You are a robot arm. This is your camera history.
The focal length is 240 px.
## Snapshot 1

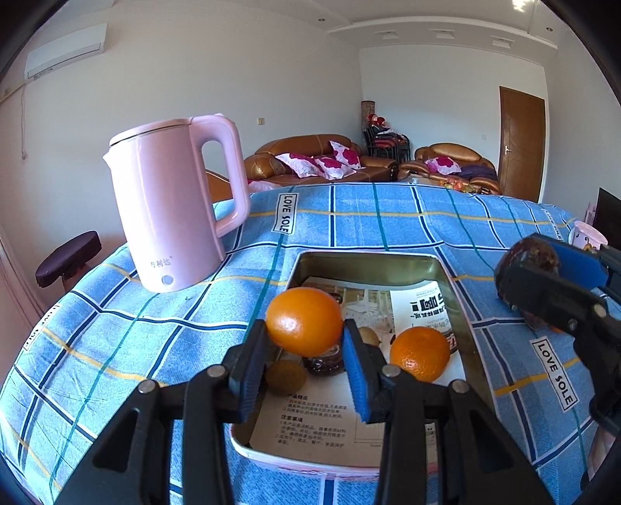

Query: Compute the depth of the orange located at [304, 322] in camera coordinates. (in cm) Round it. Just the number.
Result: 10
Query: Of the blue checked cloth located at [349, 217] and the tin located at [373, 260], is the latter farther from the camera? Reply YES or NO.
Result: NO
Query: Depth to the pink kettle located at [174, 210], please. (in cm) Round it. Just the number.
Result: 25
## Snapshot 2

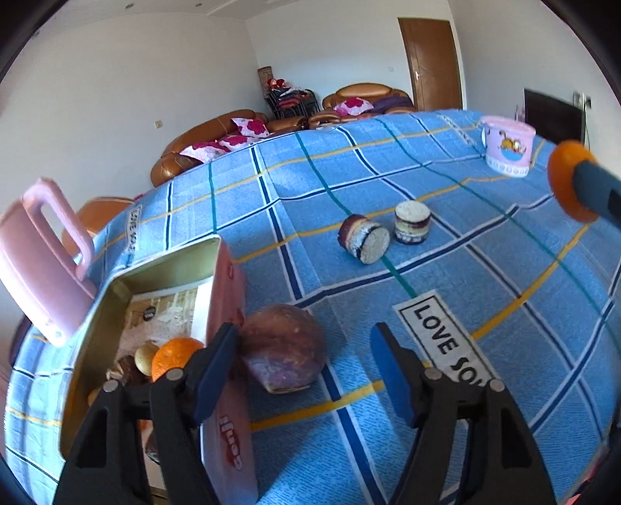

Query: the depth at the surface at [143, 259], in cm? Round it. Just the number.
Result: 28
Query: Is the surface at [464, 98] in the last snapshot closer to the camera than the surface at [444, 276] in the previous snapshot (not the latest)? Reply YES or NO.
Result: NO
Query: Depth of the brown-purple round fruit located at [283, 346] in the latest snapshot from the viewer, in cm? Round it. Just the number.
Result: 11
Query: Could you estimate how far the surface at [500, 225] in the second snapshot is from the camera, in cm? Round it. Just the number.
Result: 18
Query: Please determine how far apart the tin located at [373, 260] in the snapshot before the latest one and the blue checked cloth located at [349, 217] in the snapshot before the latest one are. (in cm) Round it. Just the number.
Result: 15
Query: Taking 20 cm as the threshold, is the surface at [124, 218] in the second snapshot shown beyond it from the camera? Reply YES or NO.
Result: YES
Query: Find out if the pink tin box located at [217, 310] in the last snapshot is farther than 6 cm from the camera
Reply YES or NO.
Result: YES
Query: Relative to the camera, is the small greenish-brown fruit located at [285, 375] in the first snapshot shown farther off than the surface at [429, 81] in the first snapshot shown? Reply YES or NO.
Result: NO
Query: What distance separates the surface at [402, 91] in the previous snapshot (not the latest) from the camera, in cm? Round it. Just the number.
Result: 308
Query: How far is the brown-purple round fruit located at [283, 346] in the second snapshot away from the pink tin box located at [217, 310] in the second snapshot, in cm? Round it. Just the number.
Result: 5
